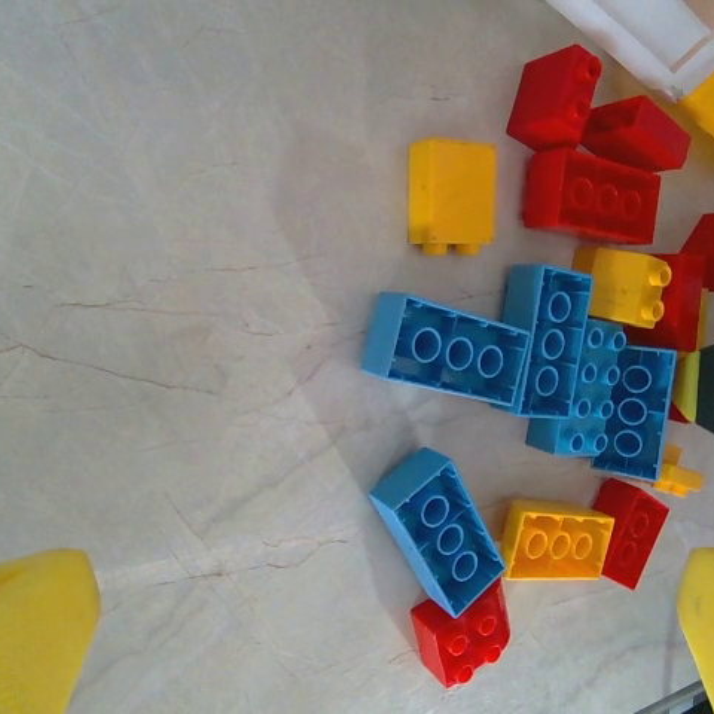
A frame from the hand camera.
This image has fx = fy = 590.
<question>Starting above the red lego located at (558, 82), does the gripper need to move right in the image to reach the bigger blue lego located at (423, 502)? Format: JSON</question>
<answer>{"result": "no"}</answer>
<question>Suppose the left side of the image were blacked out. Would the small blue lego located at (577, 435) be hidden? Format: JSON</question>
<answer>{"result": "no"}</answer>
<question>To get the bigger blue lego located at (423, 502) sliding toward the small blue lego located at (577, 435), which side of it do I hit, right or left, camera view? Format: JSON</question>
<answer>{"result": "left"}</answer>
<question>Discarding the one that sits lower in the picture, which of the small blue lego located at (577, 435) or the red lego located at (558, 82) is kept? Format: JSON</question>
<answer>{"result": "the red lego"}</answer>
